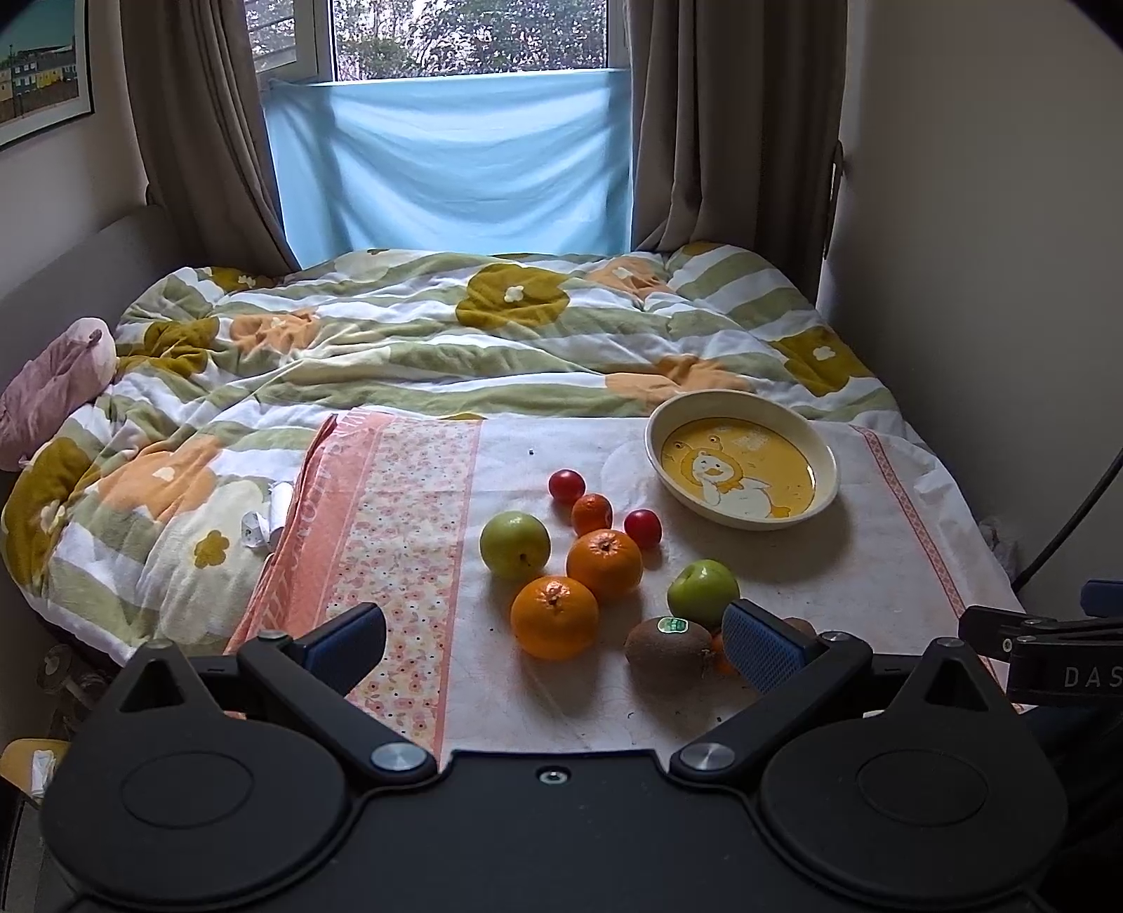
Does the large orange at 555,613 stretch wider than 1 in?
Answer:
Yes
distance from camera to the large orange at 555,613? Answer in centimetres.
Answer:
Approx. 34.2 cm
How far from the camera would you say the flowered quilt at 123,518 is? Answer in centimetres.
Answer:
Approx. 64.6 cm
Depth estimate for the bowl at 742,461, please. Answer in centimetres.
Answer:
Approx. 51.4 cm
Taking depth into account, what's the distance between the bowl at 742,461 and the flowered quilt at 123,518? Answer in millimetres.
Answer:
Approx. 916 mm
